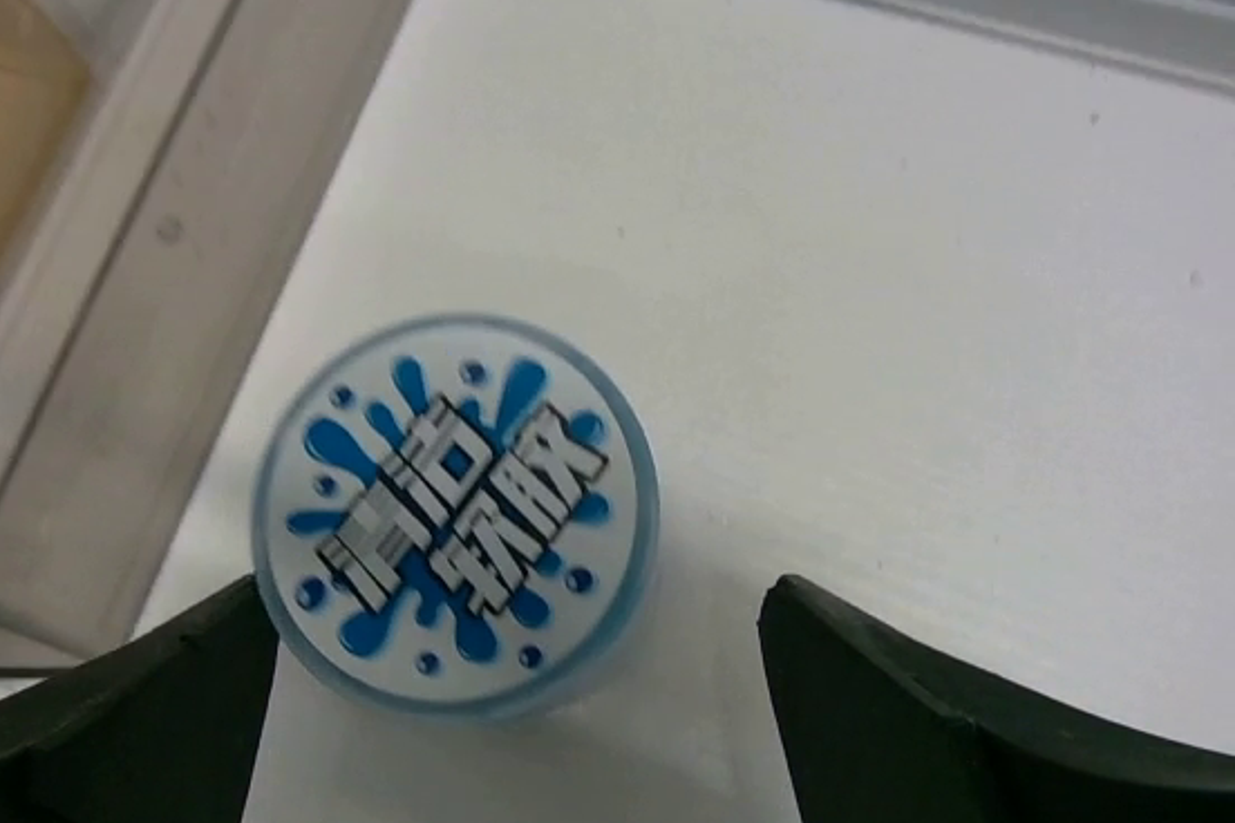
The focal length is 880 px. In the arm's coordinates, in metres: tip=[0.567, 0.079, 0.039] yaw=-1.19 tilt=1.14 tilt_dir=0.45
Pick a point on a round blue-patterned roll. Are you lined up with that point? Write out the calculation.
Round blue-patterned roll: at (457, 517)
Where the gripper would land if it went straight down: (518, 601)
Offset right in the image ≈ -0.006 m
Offset up in the image ≈ 0.011 m
Image right, in the arm's axes = (cos(yaw), sin(yaw)) = (cos(-1.19), sin(-1.19)) = (0.372, -0.928)
Image up, in the arm's axes = (-sin(yaw), cos(yaw)) = (0.928, 0.372)
Move = offset right × image right + offset up × image up = -0.006 × (0.372, -0.928) + 0.011 × (0.928, 0.372) = (0.008, 0.010) m
Target = tip + move = (0.567, 0.079) + (0.008, 0.010) = (0.575, 0.089) m
Distance to move = √(0.008² + 0.010²) = 0.013 m
Lined up (within 0.02 m)? 0.013 < 0.02, so yes
